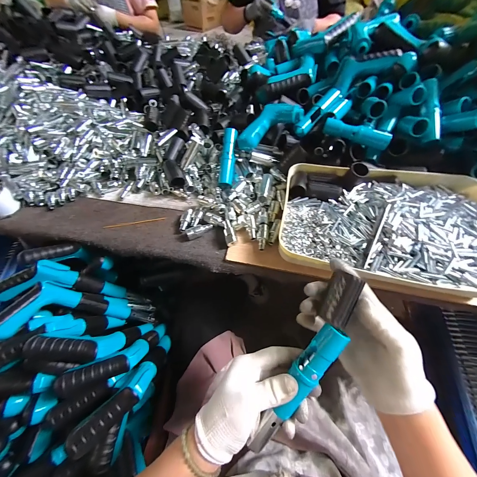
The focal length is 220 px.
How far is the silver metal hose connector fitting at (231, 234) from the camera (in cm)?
42.3
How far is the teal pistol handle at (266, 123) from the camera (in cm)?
46.5
